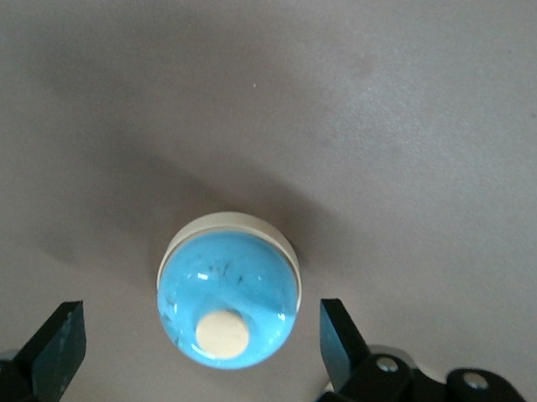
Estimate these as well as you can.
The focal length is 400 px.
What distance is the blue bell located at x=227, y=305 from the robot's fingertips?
0.8 inches
